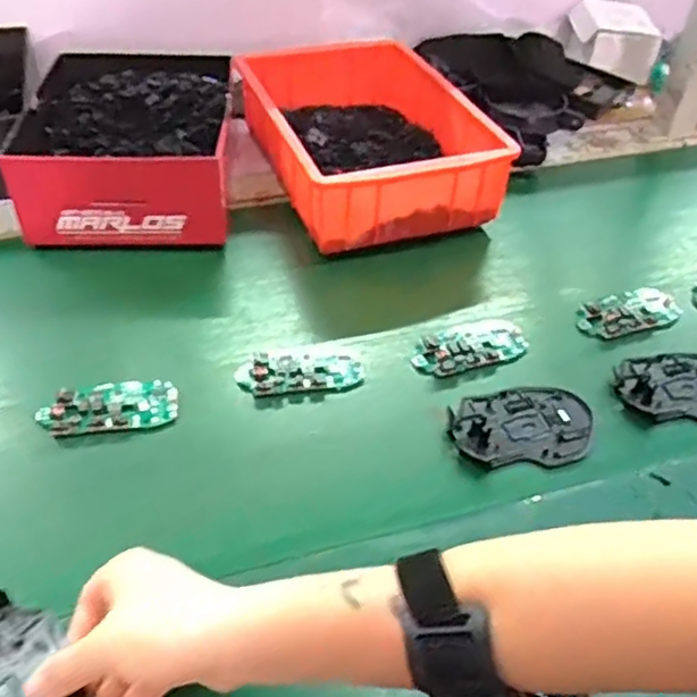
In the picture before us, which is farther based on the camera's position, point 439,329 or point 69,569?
point 439,329

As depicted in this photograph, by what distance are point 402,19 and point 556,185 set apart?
0.317 metres

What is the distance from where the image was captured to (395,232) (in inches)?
27.43

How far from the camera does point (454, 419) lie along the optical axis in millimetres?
559

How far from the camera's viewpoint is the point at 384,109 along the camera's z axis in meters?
0.882

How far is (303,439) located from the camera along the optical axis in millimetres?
557

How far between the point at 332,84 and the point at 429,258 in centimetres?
26.4

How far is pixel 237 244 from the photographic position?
707 millimetres

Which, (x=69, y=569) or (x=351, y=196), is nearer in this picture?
(x=69, y=569)

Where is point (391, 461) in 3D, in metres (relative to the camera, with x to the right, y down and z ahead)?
(0.031, 0.083, 0.539)

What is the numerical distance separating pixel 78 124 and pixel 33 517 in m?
0.424

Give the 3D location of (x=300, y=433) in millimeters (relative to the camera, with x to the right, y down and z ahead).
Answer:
(-37, 65, 560)

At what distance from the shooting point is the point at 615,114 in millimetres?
954

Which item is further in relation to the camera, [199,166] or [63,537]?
[199,166]

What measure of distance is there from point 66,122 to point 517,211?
66.1 cm

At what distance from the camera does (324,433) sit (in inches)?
21.88

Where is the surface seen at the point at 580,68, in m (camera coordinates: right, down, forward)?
(0.312, -0.376, 0.982)

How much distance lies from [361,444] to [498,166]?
312 millimetres

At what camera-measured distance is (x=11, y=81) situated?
79.3 cm

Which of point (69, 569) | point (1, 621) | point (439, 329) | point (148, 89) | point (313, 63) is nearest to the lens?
point (1, 621)

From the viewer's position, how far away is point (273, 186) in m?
0.775

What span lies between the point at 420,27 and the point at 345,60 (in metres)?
0.179

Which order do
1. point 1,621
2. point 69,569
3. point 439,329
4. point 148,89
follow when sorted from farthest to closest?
point 148,89, point 439,329, point 69,569, point 1,621
